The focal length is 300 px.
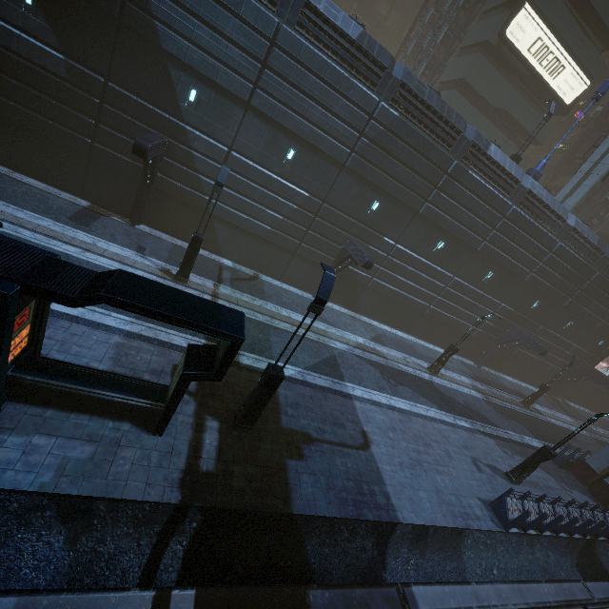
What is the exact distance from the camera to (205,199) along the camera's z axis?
17297mm

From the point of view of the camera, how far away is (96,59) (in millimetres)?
13680

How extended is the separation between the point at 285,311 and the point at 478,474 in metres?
12.3

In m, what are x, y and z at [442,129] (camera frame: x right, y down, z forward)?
(8.21, -10.42, 18.17)

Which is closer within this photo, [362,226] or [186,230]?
[186,230]

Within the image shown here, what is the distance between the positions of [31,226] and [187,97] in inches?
362

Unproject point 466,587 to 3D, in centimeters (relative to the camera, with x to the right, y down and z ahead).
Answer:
(502, 875, 941)

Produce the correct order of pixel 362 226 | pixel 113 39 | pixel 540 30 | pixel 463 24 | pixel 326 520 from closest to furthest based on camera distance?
pixel 326 520 → pixel 113 39 → pixel 362 226 → pixel 540 30 → pixel 463 24

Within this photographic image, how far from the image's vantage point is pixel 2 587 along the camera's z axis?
5.46 m

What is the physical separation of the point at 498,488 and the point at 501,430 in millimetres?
6626

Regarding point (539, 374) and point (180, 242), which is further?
point (539, 374)

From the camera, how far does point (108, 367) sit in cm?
894

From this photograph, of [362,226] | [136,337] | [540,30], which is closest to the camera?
[136,337]

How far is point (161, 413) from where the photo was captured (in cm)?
784

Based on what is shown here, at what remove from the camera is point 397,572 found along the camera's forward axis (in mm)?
9305

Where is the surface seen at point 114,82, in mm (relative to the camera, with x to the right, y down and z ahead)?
(-8947, -10472, 14352)

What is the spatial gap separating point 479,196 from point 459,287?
693cm

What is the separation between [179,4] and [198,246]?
34.0 ft

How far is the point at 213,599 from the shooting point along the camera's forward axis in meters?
6.25

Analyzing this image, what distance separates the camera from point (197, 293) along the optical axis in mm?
14547

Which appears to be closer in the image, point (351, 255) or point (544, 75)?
point (351, 255)

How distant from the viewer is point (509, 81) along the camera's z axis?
28.6 metres

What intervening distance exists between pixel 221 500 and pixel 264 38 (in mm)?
18599
